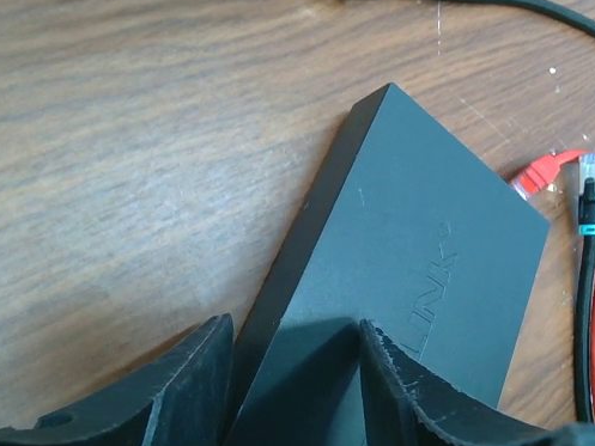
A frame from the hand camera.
From the viewpoint of this photo, the surface at <338, 244> is 150 mm away.
From the viewpoint of this photo, the surface at <468, 365> is 166 mm away.
From the viewpoint of this photo, the surface at <594, 403> is 223 mm away.
From the viewpoint of this photo, the surface at <455, 286> is 169 mm away.
From the viewpoint of this photo, the surface at <372, 217> is 158 mm away.
From the viewpoint of this photo, the surface at <307, 404> is 136 mm away.
In this image, the depth of the surface at <339, 346> is roughly 144 mm.
Measured point to point, the surface at <372, 217> and the surface at <339, 346> are 45 mm apart.
